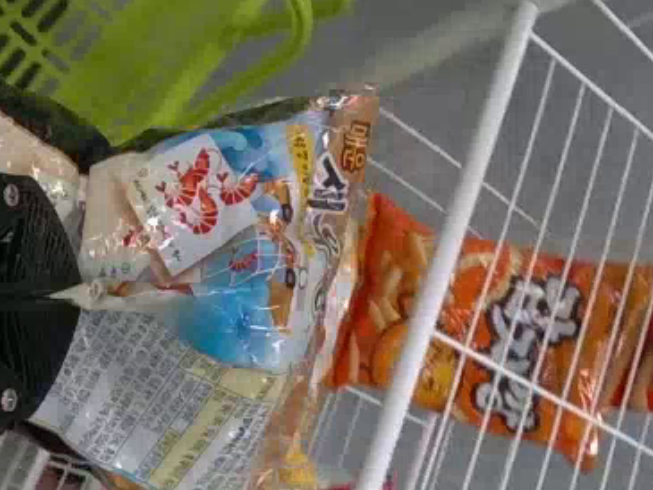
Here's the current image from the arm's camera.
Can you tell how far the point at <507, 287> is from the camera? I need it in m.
0.540m

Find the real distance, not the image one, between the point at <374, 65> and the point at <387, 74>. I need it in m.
0.011m

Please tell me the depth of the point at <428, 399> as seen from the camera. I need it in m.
0.559m

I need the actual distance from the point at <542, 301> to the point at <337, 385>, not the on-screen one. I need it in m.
0.179m

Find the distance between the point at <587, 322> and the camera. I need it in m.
0.523m

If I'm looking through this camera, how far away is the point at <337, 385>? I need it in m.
0.584m

